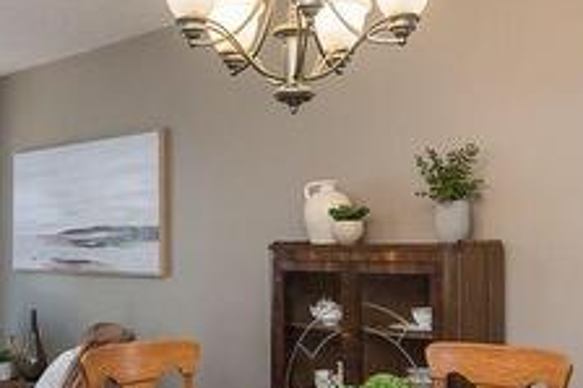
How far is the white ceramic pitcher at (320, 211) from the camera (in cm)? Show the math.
Edges: (325, 179), (325, 244)
True span ≈ 27.4 cm
Span in pixels = 244 − 179 = 65 px
Focal length ≈ 860 px
Depth = focal length × true span ÷ span in pixels = 860 × 27.4 ÷ 65 = 362.5 cm
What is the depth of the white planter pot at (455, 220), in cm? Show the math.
Edges: (453, 200), (453, 242)
True span ≈ 15.6 cm
Span in pixels = 242 − 200 = 42 px
Depth = focal length × true span ÷ span in pixels = 860 × 15.6 ÷ 42 = 319.4 cm
